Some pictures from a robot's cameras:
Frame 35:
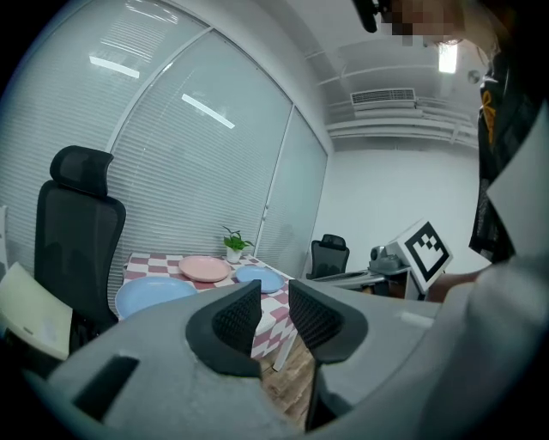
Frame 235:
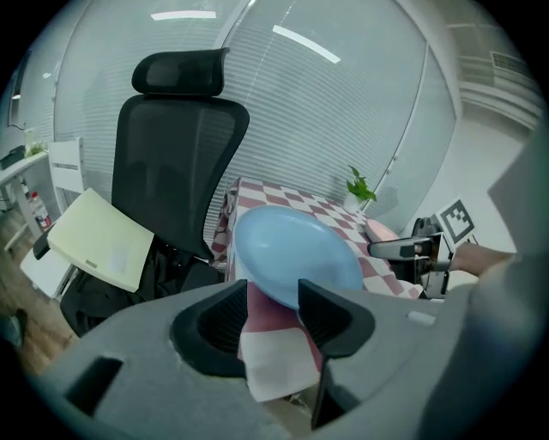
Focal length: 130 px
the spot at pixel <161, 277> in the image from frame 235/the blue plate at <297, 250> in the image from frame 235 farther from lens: the spot at pixel <161, 277> in the image from frame 235
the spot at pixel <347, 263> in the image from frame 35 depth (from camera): 1.61 m
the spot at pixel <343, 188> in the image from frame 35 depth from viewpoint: 1.87 m
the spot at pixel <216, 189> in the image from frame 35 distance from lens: 0.78 m
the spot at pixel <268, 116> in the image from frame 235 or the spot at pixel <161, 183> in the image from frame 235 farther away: the spot at pixel <268, 116> in the image from frame 235
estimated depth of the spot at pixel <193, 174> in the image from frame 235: 0.32 m
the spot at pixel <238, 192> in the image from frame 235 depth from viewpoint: 0.40 m
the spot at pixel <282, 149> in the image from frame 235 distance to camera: 0.53 m
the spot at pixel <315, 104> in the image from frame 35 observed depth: 1.50 m
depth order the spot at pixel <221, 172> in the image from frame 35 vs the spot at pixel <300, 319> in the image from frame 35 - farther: the spot at pixel <221, 172> in the image from frame 35
